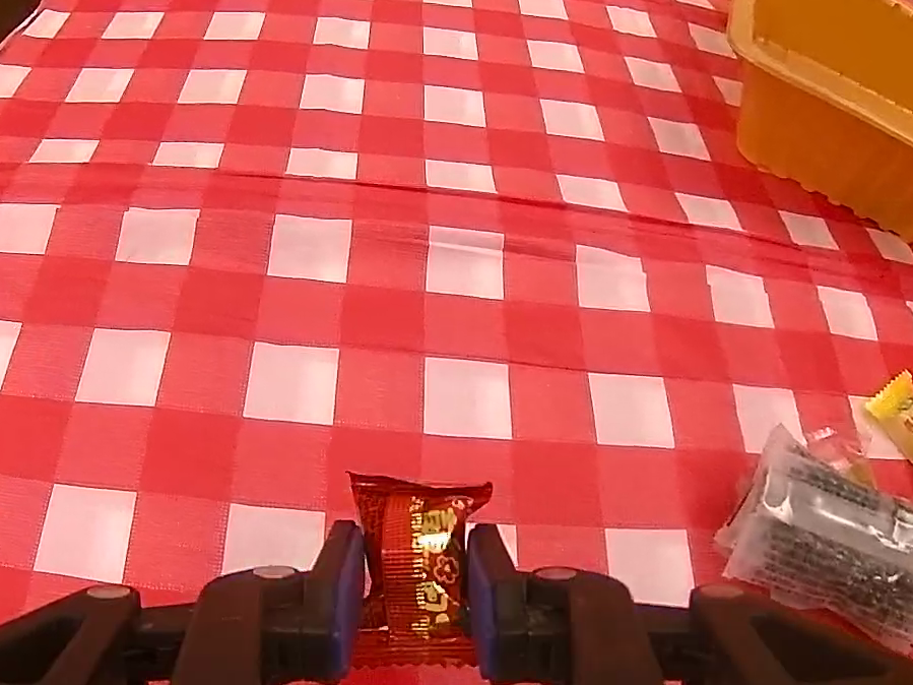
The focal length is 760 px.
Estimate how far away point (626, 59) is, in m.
0.376
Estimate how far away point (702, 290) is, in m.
0.278
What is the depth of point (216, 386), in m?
0.229
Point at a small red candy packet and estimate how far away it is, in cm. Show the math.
Location: (419, 563)
Opposite edges: (420, 483), (424, 663)
Apparent size = sqrt((424 - 420)^2 + (663 - 483)^2) = 180 px
Actual size: about 3.6 cm
Depth = focal length * actual size / apparent size = 760 * 3.6 / 180 = 15.2 cm
